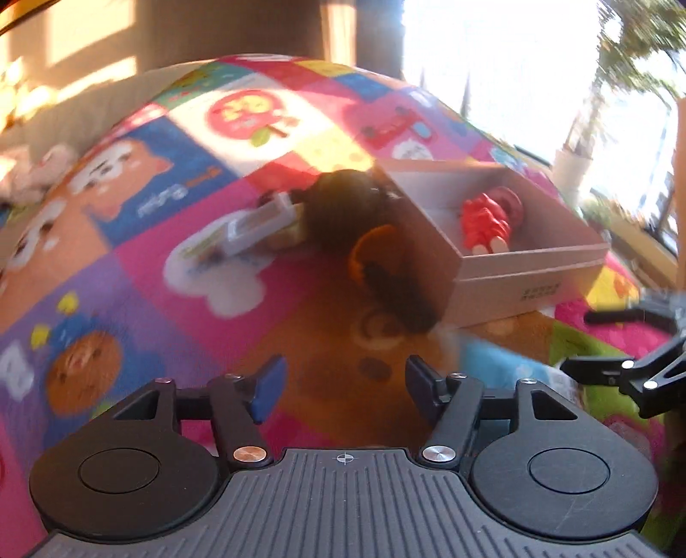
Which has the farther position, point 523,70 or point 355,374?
point 523,70

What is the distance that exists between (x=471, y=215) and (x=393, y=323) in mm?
151

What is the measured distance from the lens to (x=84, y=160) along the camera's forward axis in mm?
313

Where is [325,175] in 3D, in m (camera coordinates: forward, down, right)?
(0.287, -0.101, -0.017)

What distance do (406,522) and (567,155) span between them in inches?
77.24

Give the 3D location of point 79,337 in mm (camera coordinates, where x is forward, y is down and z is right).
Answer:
(203, 46, -225)

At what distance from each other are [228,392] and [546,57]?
2842mm

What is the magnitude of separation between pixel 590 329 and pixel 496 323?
110 millimetres

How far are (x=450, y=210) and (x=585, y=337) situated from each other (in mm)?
226

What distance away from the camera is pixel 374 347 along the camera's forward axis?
223mm

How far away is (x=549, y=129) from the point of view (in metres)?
1.94

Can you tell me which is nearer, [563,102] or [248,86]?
[248,86]

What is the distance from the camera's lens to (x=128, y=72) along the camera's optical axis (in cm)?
85.6

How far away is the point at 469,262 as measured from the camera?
194mm

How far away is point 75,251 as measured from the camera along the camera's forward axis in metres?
0.24

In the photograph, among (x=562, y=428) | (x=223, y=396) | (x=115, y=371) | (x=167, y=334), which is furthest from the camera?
(x=167, y=334)

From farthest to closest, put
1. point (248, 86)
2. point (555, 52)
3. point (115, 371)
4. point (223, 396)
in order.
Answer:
point (555, 52) → point (248, 86) → point (115, 371) → point (223, 396)

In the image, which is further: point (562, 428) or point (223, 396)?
point (223, 396)

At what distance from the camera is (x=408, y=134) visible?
524mm

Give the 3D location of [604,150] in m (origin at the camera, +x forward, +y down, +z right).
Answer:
(1.407, -0.860, 1.676)

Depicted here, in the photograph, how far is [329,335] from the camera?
0.23m

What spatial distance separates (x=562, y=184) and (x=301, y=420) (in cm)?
195.1

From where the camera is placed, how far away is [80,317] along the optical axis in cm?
21.3
